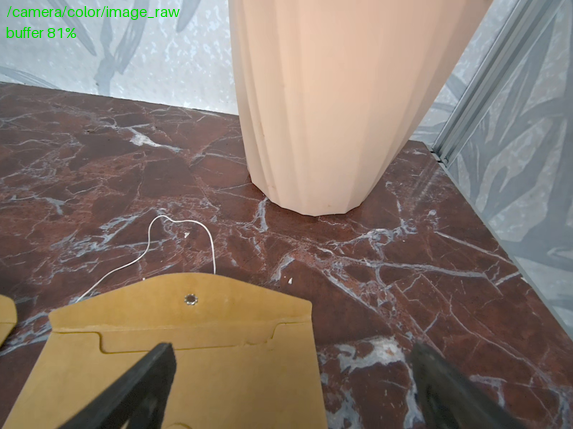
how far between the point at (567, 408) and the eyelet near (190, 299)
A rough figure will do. Best guess: 28 cm.
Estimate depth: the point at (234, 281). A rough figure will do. About 16 cm from the camera.
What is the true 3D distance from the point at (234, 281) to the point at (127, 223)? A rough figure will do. The distance is about 13 cm.
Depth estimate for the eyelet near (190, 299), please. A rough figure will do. Around 16 cm.
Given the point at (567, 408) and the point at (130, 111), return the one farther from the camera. The point at (130, 111) lies farther out.
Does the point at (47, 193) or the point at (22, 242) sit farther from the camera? It would be the point at (47, 193).
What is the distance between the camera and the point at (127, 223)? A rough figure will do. 22 cm.
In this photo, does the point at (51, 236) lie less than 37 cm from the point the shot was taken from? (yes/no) yes
